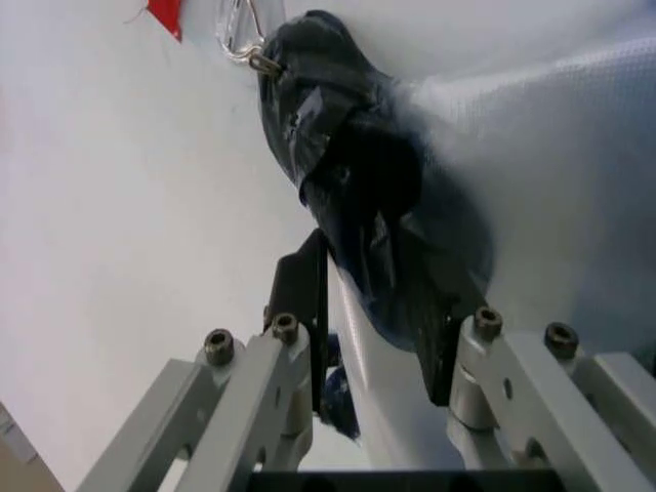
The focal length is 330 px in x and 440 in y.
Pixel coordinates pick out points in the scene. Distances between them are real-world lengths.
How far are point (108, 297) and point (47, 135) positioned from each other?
0.364 ft

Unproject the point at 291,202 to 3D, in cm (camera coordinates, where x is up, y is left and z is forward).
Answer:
(1.8, 1.7, 17.2)

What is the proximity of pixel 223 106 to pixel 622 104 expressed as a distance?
16.0cm

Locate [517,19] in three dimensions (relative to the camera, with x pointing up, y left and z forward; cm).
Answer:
(5.5, -6.2, 10.5)

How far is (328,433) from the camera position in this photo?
0.212 m

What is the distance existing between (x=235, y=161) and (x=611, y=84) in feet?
0.513

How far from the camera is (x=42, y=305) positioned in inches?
14.97

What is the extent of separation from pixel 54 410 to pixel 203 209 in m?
0.470

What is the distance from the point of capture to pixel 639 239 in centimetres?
9.4

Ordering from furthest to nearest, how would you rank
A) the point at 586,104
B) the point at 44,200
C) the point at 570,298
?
1. the point at 44,200
2. the point at 570,298
3. the point at 586,104

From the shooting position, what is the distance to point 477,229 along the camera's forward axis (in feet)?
0.402

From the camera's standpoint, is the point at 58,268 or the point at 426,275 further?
the point at 58,268

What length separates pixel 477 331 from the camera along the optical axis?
0.085m

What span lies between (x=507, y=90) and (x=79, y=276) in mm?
364

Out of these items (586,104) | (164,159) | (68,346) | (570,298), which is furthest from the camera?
(68,346)

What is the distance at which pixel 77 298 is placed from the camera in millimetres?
331

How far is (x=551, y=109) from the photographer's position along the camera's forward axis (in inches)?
3.69

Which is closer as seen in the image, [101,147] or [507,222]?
[507,222]

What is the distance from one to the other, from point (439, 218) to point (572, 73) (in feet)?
0.181

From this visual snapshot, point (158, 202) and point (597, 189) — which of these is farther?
point (158, 202)

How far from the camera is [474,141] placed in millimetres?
112

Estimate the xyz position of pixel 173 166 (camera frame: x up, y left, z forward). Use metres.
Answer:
(0.038, 0.094, 0.206)

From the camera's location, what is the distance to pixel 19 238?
35.0cm
